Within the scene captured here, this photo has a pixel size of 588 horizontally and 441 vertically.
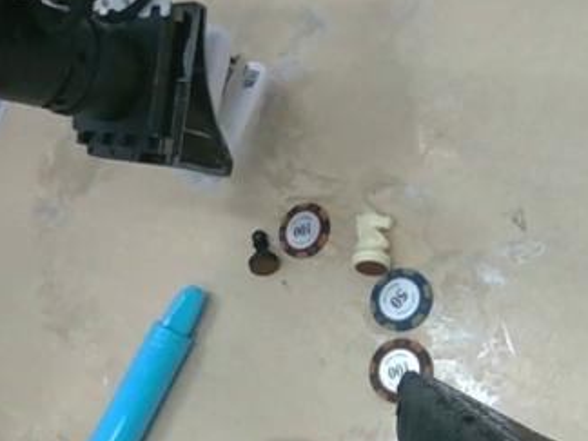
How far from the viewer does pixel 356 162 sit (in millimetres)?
556

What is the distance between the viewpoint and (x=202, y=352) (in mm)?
575

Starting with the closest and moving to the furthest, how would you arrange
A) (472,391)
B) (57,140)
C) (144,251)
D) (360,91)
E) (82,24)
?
(82,24)
(472,391)
(360,91)
(144,251)
(57,140)

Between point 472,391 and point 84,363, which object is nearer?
point 472,391

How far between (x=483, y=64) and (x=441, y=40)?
37 mm

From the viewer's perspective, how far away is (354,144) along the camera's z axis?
56.1cm

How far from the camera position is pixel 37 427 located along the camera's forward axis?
0.65 meters

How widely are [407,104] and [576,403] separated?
0.722ft

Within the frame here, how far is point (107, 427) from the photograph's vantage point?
0.56m

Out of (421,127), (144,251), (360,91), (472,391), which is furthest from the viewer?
(144,251)

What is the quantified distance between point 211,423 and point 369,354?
130mm

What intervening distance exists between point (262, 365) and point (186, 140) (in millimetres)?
163

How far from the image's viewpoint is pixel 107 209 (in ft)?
2.22

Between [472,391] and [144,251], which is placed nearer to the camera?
[472,391]

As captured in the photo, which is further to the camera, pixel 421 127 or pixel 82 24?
pixel 421 127

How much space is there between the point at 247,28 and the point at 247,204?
0.499 feet

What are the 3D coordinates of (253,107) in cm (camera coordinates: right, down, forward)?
(-3.1, -7.8, 56.6)

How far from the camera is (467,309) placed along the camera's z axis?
1.583 ft

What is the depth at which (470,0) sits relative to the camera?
0.55 metres

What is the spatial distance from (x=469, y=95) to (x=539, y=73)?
0.139 ft

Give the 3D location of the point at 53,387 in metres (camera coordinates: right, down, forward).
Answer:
(-0.206, 0.143, 0.648)

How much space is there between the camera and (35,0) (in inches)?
15.94

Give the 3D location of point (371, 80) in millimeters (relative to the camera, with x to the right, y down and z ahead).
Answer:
(50, -95, 570)
